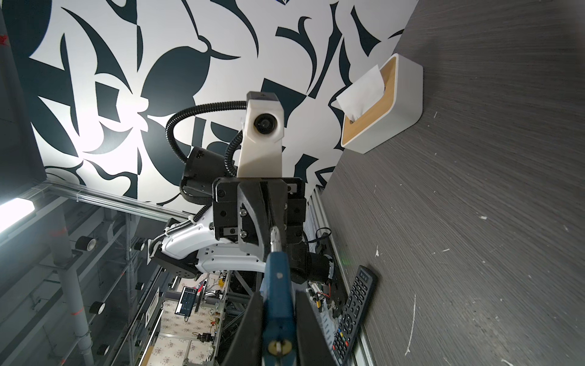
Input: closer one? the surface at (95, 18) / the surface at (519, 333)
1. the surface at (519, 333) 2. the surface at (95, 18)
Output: 1. the surface at (519, 333)
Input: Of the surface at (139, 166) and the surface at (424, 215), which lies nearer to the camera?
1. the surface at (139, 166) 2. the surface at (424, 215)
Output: 2. the surface at (424, 215)
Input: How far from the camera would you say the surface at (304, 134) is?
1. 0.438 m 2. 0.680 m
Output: 2. 0.680 m
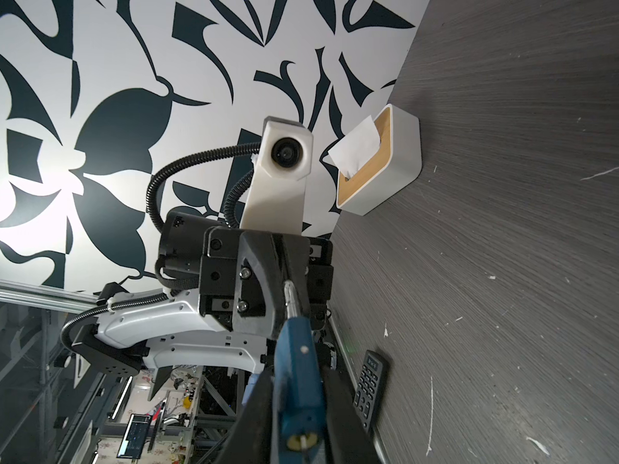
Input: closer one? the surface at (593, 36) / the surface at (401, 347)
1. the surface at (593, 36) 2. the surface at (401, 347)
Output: 1. the surface at (593, 36)
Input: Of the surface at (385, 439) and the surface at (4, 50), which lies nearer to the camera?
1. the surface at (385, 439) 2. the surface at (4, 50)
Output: 1. the surface at (385, 439)
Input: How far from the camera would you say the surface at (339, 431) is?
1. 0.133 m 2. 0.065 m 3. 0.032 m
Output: 2. 0.065 m
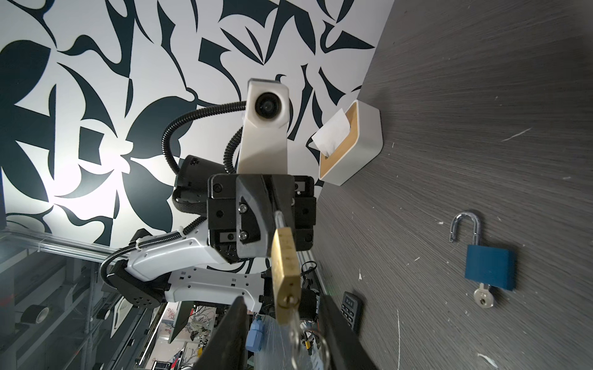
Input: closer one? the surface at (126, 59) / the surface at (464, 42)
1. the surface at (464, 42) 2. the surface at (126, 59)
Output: 1. the surface at (464, 42)
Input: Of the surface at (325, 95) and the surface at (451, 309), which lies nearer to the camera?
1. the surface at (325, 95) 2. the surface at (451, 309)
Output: 2. the surface at (451, 309)
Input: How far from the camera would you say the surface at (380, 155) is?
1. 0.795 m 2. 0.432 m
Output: 2. 0.432 m
